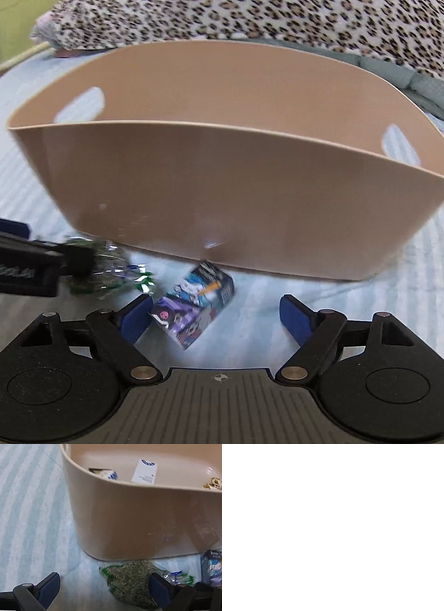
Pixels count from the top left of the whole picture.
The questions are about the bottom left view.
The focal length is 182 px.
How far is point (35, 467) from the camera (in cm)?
23.7
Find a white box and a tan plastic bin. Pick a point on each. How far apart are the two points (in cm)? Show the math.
White box: at (144, 471), depth ≈ 25.1 cm
Tan plastic bin: at (153, 524), depth ≈ 11.7 cm
Gap across the image ≈ 8.6 cm
Depth gap = 25.1 - 11.7 = 13.4 cm
Total distance = sqrt(gap across the image^2 + depth gap^2) = sqrt(8.6^2 + 13.4^2) = 15.9 cm
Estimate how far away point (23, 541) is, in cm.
18.1
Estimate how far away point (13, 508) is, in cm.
19.9
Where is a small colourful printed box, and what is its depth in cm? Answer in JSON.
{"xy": [213, 568], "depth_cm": 16.4}
